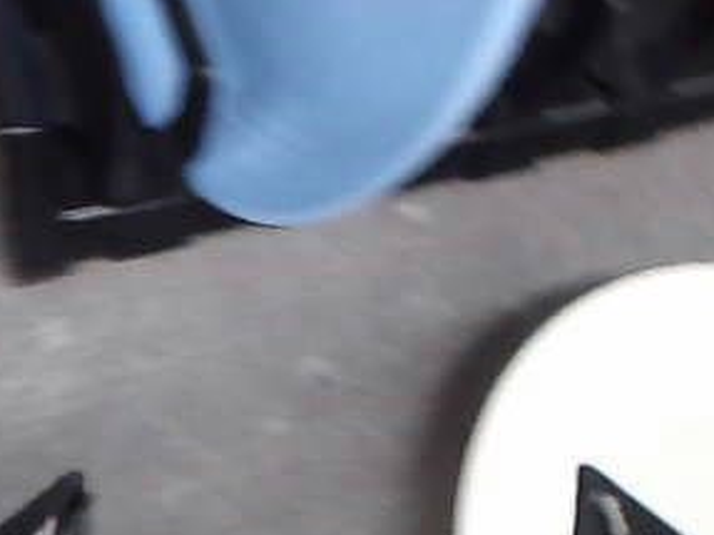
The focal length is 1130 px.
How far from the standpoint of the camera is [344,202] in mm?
282

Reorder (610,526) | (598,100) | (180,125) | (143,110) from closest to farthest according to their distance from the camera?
(610,526) → (180,125) → (143,110) → (598,100)

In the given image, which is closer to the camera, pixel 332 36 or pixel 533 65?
pixel 332 36

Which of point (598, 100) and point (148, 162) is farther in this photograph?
point (598, 100)

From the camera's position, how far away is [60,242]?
329mm

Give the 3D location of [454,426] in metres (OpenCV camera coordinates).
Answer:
(0.030, 0.049, 0.348)

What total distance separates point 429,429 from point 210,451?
0.067 metres

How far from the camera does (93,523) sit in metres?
0.300

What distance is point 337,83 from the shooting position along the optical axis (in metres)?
0.320

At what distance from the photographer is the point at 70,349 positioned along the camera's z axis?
1.085ft

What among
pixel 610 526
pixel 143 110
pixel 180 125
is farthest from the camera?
pixel 143 110

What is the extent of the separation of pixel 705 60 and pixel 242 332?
0.629 ft

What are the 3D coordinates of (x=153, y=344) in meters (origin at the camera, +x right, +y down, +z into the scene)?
(-0.061, 0.023, 0.337)

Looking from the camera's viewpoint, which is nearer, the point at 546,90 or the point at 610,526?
the point at 610,526

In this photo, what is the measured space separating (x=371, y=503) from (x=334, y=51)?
0.132 metres

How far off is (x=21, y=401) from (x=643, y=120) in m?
0.229

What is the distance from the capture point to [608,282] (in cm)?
38.4

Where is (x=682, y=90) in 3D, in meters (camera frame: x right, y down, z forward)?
(0.113, -0.062, 0.394)

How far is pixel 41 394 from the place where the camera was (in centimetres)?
32.2

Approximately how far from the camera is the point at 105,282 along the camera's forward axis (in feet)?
1.124

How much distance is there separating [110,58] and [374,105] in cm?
9.5

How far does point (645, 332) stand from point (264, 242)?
0.123m

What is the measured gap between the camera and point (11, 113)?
27.1cm
